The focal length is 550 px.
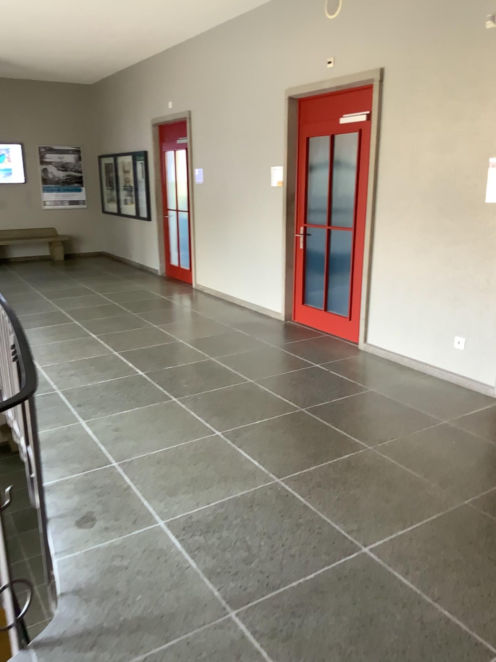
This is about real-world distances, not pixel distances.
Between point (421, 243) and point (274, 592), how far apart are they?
3.17 metres

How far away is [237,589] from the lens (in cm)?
221

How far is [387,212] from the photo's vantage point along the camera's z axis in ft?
15.6

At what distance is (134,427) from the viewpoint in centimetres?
366

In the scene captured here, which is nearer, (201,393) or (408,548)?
(408,548)

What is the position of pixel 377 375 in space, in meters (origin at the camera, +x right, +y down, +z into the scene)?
(1.08, 0.43, 4.55)

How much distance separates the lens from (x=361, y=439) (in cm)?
344

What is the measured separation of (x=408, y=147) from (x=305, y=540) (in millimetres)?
3282

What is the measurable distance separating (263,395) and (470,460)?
1553mm

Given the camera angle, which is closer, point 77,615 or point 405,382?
point 77,615

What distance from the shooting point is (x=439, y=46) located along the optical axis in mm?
4078

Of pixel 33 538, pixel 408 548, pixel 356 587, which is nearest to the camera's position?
pixel 33 538

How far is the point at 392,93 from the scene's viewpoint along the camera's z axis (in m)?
4.49

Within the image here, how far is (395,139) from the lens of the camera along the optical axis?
455 cm

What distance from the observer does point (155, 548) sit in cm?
246

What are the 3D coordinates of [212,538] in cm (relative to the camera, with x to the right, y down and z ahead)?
(-16, 99, 254)

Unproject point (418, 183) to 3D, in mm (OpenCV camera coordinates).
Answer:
(1385, -1130, 4418)

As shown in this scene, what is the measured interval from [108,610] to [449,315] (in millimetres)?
3312

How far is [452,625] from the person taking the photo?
2012 mm

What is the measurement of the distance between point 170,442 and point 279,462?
72 centimetres

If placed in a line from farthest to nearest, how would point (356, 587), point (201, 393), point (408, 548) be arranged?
point (201, 393) > point (408, 548) > point (356, 587)

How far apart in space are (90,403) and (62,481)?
3.51ft
